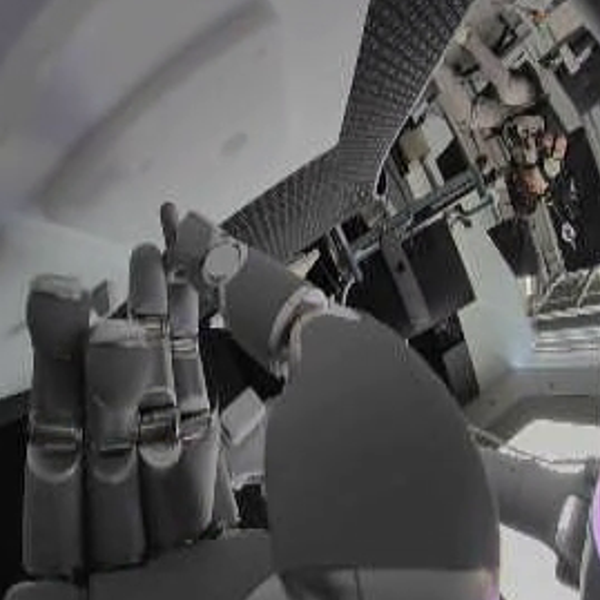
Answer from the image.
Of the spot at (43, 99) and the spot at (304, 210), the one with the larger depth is the spot at (304, 210).
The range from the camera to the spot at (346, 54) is 5.9 inches.
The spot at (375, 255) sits 49.2 inches from the camera.
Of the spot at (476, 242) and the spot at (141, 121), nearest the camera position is the spot at (141, 121).
